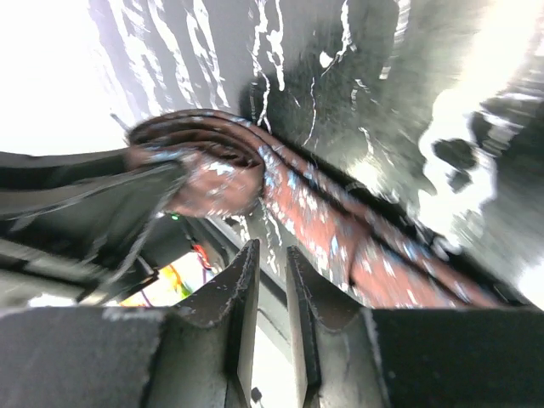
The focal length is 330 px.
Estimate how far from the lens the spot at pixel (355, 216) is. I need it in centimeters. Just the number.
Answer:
15.5
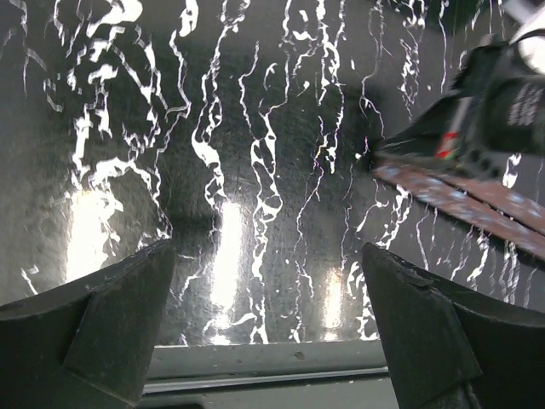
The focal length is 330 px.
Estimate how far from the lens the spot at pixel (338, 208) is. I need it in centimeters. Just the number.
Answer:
34.4
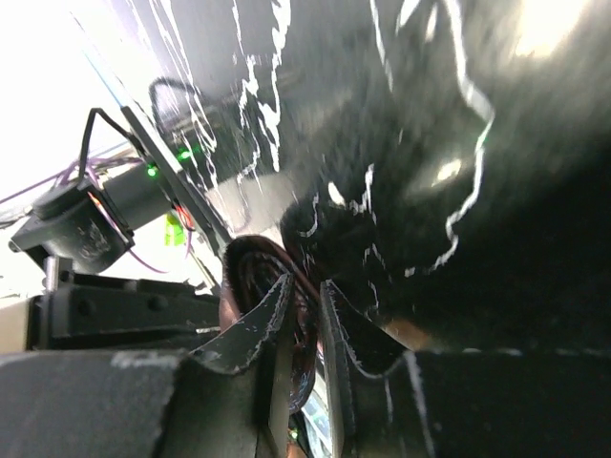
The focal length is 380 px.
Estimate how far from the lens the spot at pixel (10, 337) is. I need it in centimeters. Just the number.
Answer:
16.3
